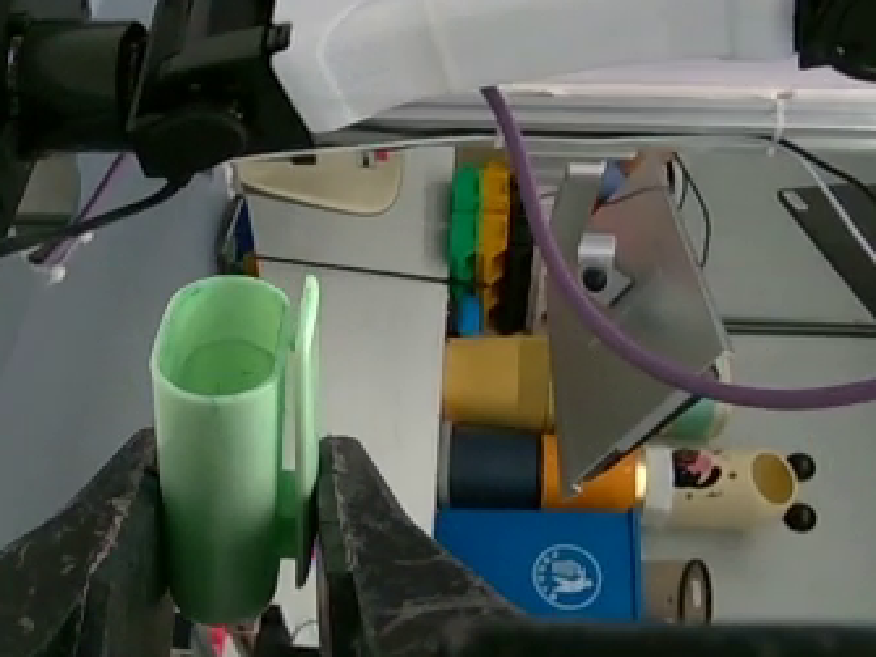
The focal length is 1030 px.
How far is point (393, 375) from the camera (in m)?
2.66
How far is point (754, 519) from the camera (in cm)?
254.2
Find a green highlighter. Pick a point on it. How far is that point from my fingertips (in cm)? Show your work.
Where the fingertips would meet: at (249, 455), depth ≈ 14.9 cm
Green highlighter: at (234, 349), depth ≈ 12.9 cm
Forward = object depth - fingertip depth = 12.9 - 14.9 = -2.0 cm
Right of the fingertips ≈ -0.1 cm
Down from the fingertips ≈ -1.6 cm
Total distance = √(forward² + right² + down²) = √((-2.0)² + (-0.1)² + (-1.6)²) = 2.6 cm
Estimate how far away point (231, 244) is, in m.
0.95
